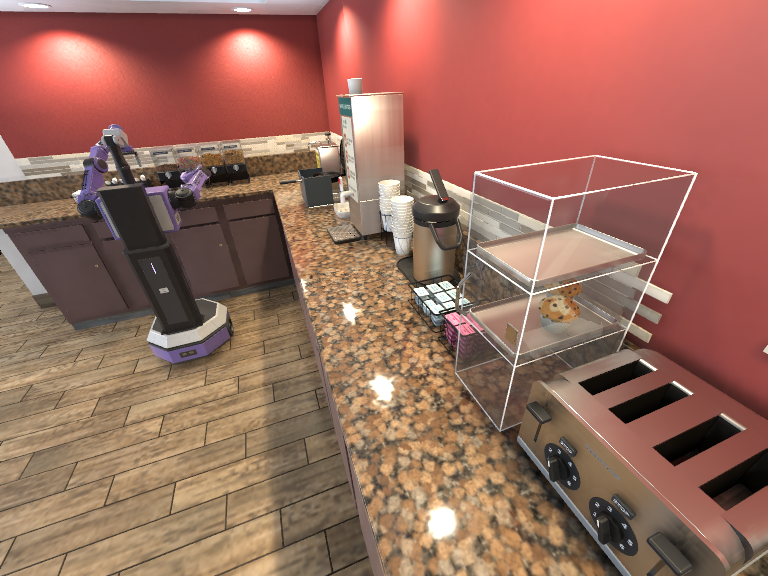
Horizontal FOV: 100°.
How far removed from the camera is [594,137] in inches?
27.12

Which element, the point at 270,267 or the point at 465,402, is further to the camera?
the point at 270,267

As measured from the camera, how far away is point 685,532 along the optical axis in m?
0.383

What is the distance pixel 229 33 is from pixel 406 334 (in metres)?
2.847

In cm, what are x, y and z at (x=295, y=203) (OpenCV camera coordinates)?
(-60.4, -57.7, 222.0)

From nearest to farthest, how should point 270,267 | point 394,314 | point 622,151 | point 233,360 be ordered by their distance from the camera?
point 622,151
point 394,314
point 233,360
point 270,267

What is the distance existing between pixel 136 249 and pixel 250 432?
3.992 ft

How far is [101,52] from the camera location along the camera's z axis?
229.7cm

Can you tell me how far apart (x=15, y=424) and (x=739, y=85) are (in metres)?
3.175

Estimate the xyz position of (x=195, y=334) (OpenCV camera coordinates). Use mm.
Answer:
(-1245, 307, 2148)

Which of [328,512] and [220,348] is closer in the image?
[328,512]

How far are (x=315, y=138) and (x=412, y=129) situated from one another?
73.67 inches

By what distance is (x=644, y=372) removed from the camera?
0.597 meters

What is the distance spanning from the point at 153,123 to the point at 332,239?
2.129 m

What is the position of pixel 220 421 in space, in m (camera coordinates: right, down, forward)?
(-0.919, 0.751, 1.829)

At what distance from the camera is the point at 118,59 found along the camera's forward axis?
2343 mm

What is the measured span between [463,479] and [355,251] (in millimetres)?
1085

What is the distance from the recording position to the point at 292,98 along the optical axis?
2.822 m

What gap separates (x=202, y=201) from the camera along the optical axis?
2.451 m

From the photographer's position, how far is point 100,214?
1.857 metres

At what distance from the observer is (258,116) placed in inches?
110.22

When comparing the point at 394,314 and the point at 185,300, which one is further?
the point at 185,300

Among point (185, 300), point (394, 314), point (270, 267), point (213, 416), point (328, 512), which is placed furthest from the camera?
point (270, 267)
